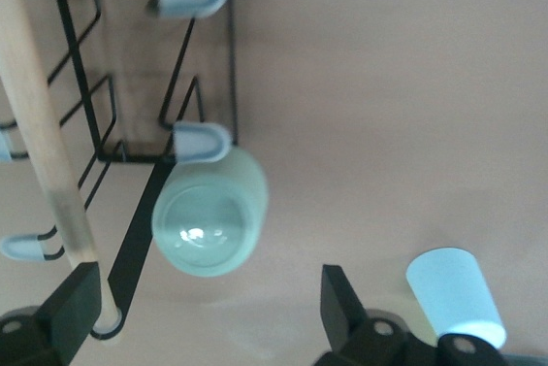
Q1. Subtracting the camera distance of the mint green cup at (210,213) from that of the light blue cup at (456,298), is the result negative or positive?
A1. positive

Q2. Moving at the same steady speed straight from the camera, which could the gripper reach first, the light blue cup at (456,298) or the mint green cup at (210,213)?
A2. the mint green cup

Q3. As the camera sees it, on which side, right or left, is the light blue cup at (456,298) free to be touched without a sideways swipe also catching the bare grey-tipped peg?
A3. right

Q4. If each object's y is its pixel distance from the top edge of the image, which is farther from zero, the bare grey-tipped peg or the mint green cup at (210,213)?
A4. the mint green cup

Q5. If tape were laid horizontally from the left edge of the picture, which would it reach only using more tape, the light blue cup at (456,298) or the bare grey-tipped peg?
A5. the light blue cup

